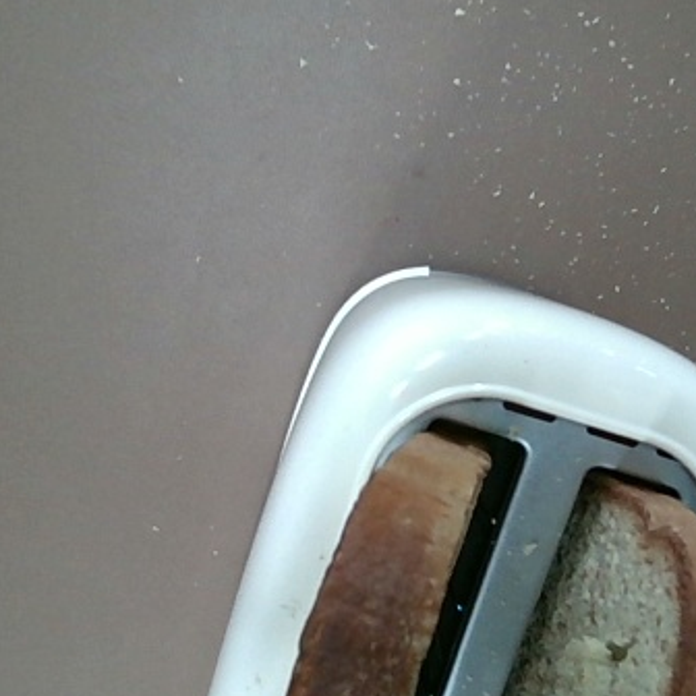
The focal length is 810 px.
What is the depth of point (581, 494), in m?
0.204
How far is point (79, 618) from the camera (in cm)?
36.1
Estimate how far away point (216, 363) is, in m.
0.344
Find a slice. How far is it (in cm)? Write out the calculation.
Pixel: (371, 626)
Edge pixels: (301, 638), (417, 675)
Size in the image = sqrt((417 - 301)^2 + (675 - 638)^2) = 122 px
True size: about 2.0 cm
Distance from the camera = focal length * true size / size in the image = 810 * 2.0 / 122 = 13.3 cm
